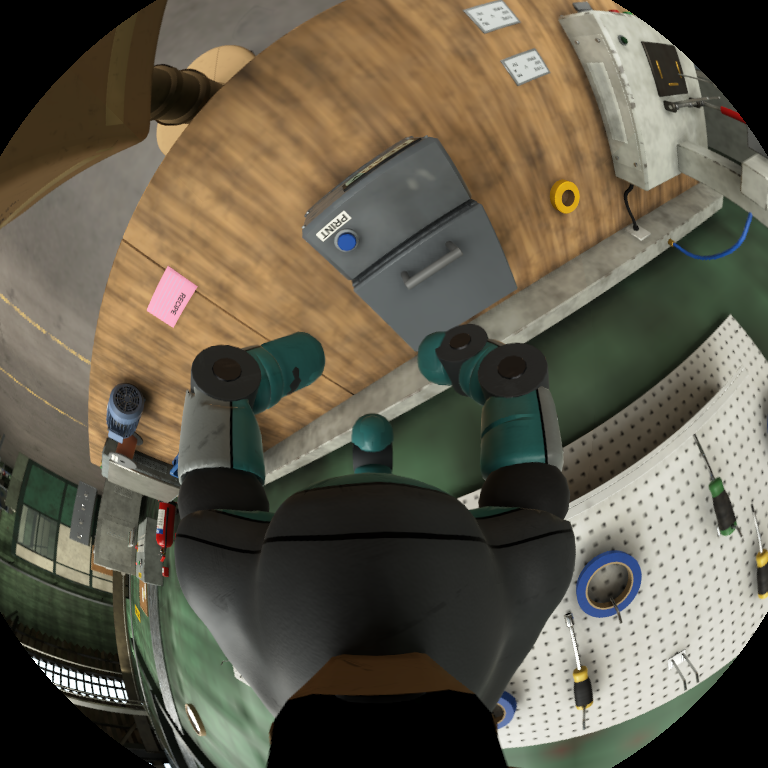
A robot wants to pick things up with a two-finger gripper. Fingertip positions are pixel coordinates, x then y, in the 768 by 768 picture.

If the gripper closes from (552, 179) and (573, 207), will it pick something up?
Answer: Yes

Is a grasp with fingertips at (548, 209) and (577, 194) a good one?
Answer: Yes

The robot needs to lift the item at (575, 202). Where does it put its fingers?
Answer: [[556, 214], [568, 176]]

